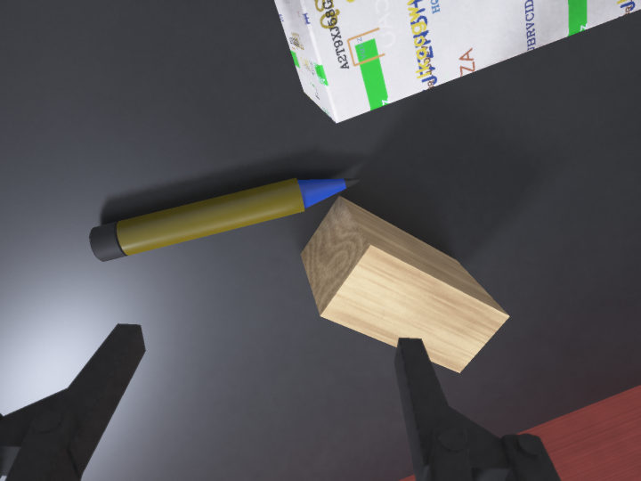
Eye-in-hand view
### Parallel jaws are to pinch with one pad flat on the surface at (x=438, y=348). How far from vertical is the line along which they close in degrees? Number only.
0

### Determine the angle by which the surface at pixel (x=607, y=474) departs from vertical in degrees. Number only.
0

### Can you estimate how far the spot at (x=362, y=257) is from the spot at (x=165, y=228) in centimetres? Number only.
8.5

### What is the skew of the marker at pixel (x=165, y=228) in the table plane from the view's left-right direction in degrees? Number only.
11

